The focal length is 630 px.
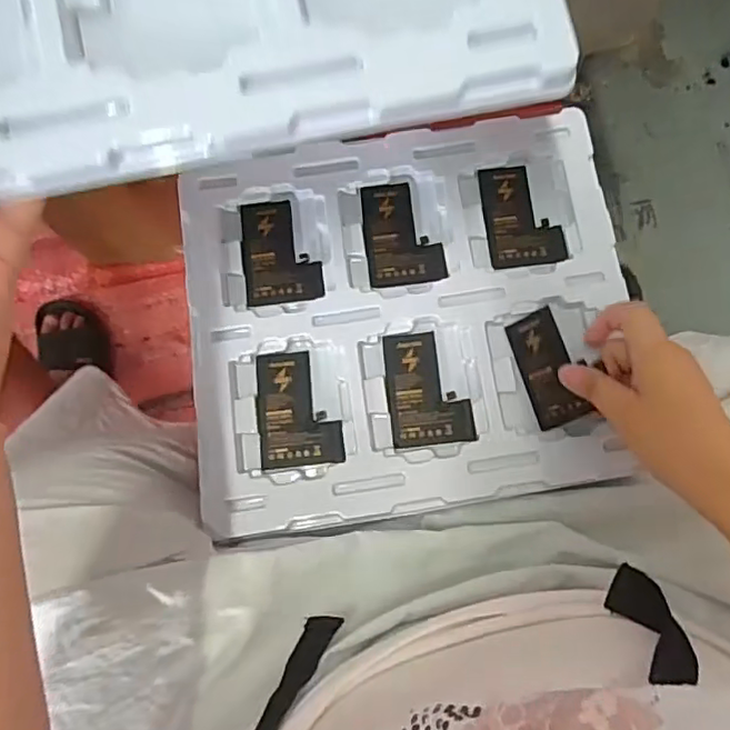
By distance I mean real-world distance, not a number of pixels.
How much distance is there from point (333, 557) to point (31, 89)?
29.7 cm

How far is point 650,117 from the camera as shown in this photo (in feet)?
3.38

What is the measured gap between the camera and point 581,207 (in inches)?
18.00

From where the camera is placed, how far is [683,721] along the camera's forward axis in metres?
0.19

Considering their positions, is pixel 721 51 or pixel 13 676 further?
pixel 721 51

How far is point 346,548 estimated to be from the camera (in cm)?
41.2

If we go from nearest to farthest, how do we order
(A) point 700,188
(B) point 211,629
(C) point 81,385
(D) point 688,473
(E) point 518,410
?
(D) point 688,473
(B) point 211,629
(E) point 518,410
(C) point 81,385
(A) point 700,188

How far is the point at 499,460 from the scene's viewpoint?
0.43 m

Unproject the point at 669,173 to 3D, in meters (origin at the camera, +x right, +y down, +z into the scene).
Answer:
(0.515, -0.323, 1.010)

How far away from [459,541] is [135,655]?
0.662 feet

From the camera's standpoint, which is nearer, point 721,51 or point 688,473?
point 688,473

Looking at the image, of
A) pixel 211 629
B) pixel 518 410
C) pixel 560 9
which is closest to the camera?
pixel 560 9

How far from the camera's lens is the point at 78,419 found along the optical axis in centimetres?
57.2

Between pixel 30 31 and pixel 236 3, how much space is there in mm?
81

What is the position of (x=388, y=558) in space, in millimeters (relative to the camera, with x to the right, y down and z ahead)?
(16, 124, 418)

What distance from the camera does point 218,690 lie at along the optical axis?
14.27 inches

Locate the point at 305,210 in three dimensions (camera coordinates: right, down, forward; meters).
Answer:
(-0.045, -0.119, 0.483)

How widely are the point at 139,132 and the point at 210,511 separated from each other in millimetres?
268

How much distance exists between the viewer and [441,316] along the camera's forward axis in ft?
1.50

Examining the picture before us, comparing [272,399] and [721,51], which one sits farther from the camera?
[721,51]

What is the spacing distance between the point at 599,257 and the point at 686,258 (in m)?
0.65

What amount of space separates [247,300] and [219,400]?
0.247ft

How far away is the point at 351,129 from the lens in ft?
0.83
